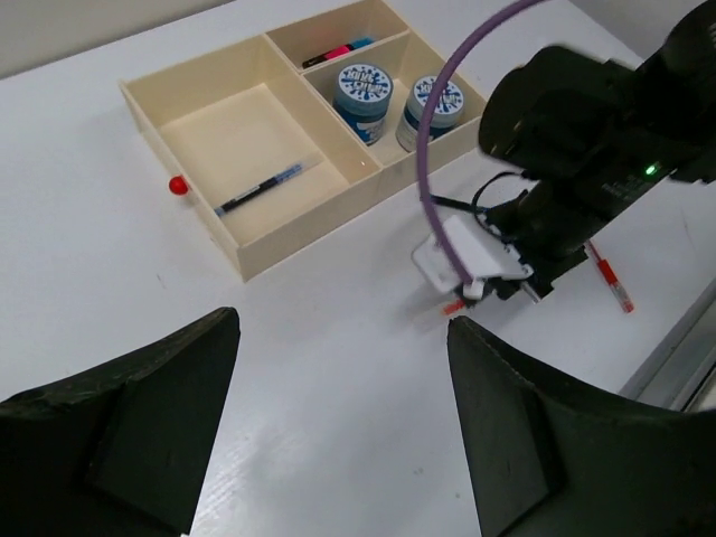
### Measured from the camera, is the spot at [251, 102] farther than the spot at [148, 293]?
yes

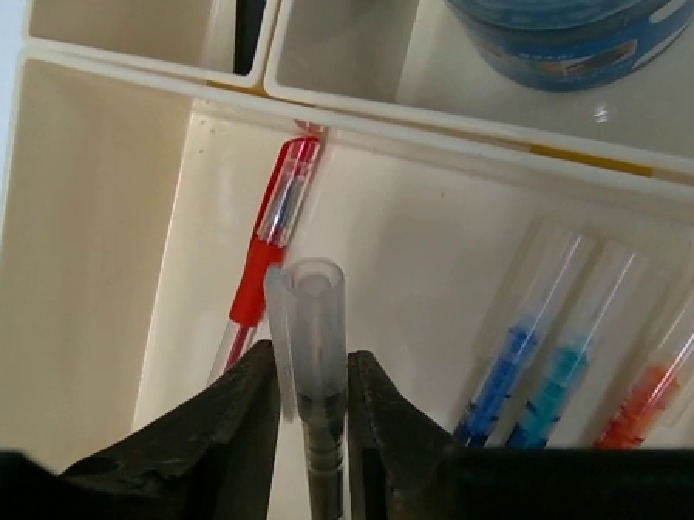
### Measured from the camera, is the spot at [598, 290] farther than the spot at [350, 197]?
no

